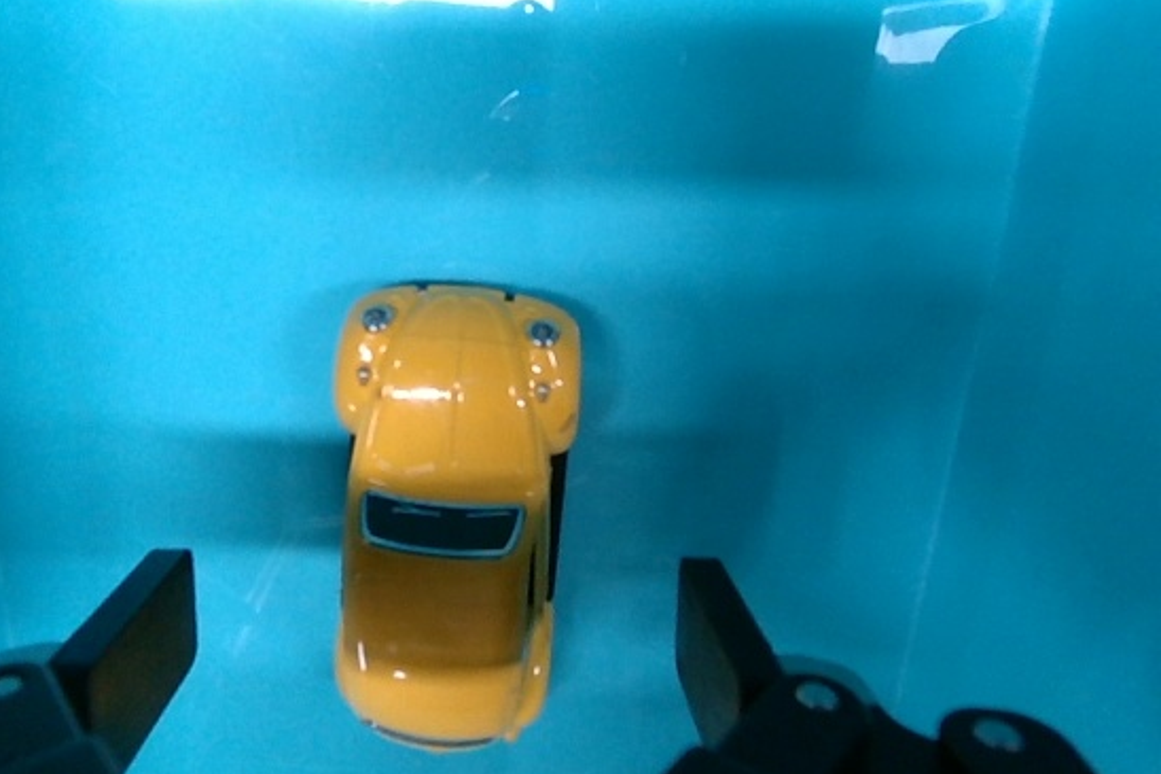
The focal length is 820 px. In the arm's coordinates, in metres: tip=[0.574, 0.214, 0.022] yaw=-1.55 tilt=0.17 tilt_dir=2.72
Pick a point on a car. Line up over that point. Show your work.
Car: pixel (441, 476)
Spot straight below the gripper: (438, 603)
Offset right in the picture ≈ 0.003 m
Offset up in the picture ≈ 0.029 m
Picture right, in the arm's axes = (cos(yaw), sin(yaw)) = (cos(-1.55), sin(-1.55)) = (0.021, -1.000)
Picture up, in the arm's axes = (-sin(yaw), cos(yaw)) = (1.000, 0.021)
Move = offset right × picture right + offset up × picture up = 0.003 × (0.021, -1.000) + 0.029 × (1.000, 0.021) = (0.029, -0.002) m
Goal = tip + move = (0.574, 0.214) + (0.029, -0.002) = (0.603, 0.212) m
Length of the move = √(0.029² + (-0.002)²) = 0.029 m
Lined up before moving (within 0.02 m)? 0.029 ≥ 0.02, so no
